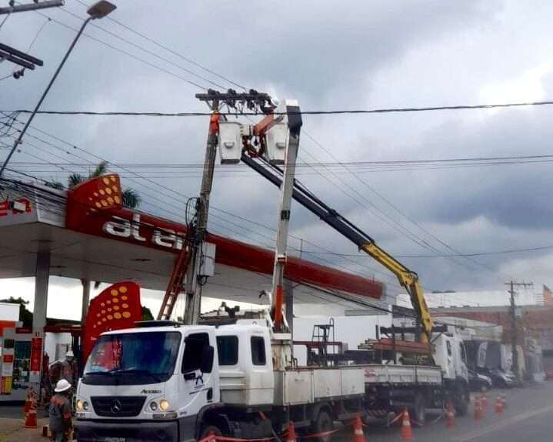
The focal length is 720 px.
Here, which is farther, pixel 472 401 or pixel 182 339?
pixel 472 401

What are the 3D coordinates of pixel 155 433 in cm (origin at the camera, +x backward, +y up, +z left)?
(-1183, -351, 199)

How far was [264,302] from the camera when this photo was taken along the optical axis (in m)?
44.8

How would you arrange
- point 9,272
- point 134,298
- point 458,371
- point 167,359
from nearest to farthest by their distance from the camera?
point 167,359 < point 134,298 < point 458,371 < point 9,272

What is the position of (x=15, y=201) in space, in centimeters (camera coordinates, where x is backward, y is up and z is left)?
(-2041, 56, 743)

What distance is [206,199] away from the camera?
805 inches

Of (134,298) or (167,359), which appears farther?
(134,298)

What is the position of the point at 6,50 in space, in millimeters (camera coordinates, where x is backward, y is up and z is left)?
(-14516, 3453, 5473)

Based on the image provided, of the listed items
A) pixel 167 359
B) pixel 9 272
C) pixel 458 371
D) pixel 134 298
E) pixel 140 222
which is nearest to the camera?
pixel 167 359

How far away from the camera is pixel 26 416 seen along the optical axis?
19078 mm

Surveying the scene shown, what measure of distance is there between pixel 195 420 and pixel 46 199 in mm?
10350

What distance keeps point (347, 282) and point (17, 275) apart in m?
16.0

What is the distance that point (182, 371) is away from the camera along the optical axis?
40.7 ft

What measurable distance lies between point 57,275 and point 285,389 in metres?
21.0

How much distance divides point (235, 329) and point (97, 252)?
516 inches

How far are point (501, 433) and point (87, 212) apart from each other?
13205mm

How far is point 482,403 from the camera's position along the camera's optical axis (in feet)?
87.6

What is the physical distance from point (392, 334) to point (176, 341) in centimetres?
1440

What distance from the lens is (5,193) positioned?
21.2m

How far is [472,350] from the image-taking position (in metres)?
46.5

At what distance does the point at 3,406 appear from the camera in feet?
87.3

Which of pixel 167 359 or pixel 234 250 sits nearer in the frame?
pixel 167 359

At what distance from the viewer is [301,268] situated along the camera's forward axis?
105 ft
